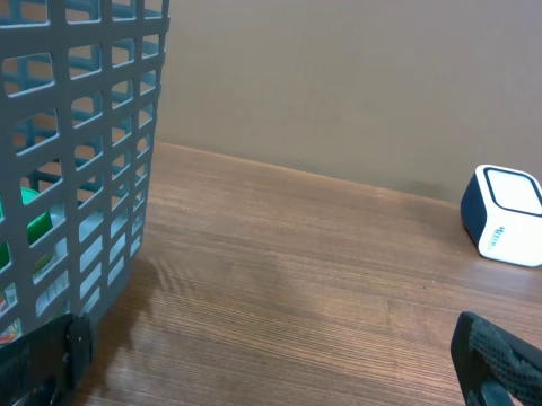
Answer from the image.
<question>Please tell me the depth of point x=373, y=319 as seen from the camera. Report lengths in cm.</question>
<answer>35.0 cm</answer>
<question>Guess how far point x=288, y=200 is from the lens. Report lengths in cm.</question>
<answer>53.3 cm</answer>
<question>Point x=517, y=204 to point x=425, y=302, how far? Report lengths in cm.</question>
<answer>20.9 cm</answer>
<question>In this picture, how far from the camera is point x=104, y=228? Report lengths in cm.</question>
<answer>23.1 cm</answer>
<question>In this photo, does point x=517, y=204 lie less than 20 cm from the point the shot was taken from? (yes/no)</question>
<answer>No</answer>
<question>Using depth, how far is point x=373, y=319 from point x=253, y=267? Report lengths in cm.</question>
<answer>13.1 cm</answer>
